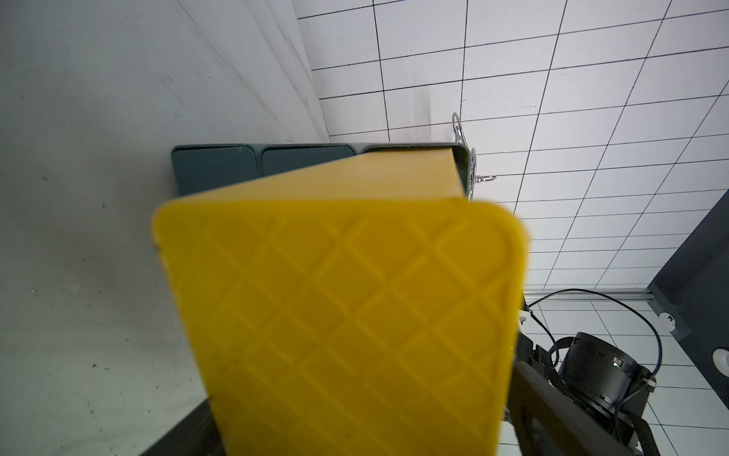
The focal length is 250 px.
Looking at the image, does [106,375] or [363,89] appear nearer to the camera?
[106,375]

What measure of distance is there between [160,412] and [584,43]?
0.733 meters

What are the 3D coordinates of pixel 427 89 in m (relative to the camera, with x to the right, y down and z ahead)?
(0.112, -0.268, 0.527)

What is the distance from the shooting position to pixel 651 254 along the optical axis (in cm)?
73.5

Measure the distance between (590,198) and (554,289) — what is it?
0.365m

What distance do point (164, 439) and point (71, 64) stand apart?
0.677 ft

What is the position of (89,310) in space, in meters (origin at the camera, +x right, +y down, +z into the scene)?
(-0.174, 0.047, 0.156)

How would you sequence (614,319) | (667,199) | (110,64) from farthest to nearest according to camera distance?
1. (614,319)
2. (667,199)
3. (110,64)

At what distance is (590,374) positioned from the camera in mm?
262

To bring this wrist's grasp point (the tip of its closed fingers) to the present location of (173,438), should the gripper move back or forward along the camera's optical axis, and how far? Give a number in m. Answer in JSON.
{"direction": "back", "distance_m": 0.031}

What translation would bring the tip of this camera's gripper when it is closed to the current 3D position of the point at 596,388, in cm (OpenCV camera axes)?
(22.1, 9.8, 15.7)

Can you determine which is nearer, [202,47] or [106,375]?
[106,375]

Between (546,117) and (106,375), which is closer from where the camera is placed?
(106,375)

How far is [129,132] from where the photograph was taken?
0.180m

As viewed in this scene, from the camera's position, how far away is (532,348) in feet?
0.856

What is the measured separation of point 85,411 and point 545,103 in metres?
0.715

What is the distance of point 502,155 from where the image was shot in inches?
23.43

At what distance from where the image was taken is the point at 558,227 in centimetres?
70.7

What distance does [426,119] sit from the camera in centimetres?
56.4

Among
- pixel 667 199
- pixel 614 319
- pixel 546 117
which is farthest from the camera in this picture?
pixel 614 319

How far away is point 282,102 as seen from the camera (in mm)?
392

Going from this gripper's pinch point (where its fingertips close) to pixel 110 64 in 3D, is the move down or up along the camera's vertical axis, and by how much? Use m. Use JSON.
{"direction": "up", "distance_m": 0.153}

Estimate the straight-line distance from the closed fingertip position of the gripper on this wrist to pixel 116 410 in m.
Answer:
0.194

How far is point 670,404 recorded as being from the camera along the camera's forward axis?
2.081 feet

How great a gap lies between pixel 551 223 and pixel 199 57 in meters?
0.813

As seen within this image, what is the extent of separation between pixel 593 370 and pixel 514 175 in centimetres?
45.9

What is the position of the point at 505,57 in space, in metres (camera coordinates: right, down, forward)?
(0.246, -0.297, 0.475)
